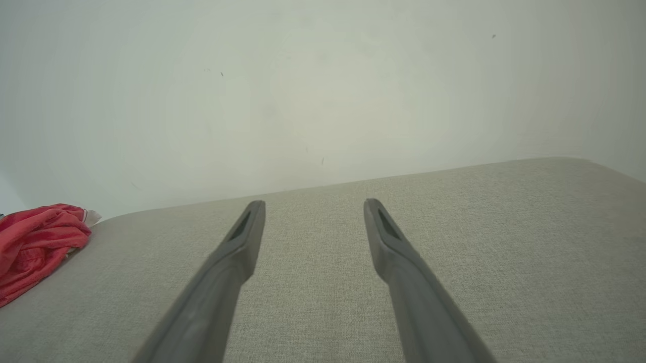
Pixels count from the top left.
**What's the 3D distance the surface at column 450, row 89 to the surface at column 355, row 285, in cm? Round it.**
That's roughly 49 cm.

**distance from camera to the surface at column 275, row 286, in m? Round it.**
Depth: 0.26 m.

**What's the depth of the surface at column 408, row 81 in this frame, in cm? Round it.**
That's 53 cm.

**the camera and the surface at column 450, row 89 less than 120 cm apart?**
yes

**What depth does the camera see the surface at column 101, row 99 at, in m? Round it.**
Somewhere near 0.64 m.

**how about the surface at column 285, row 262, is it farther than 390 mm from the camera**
no

